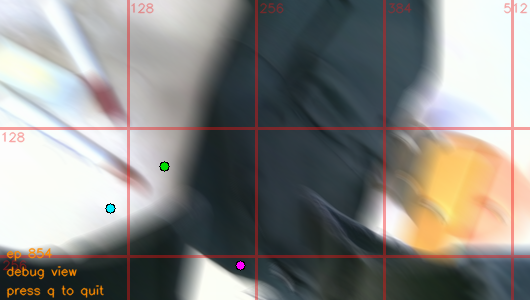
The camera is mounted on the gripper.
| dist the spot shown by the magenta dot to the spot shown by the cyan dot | 11.9 centimetres |
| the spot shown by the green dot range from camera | 24.5 centimetres |
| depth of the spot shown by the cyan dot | 22.3 centimetres |
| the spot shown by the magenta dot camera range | 22.9 centimetres |
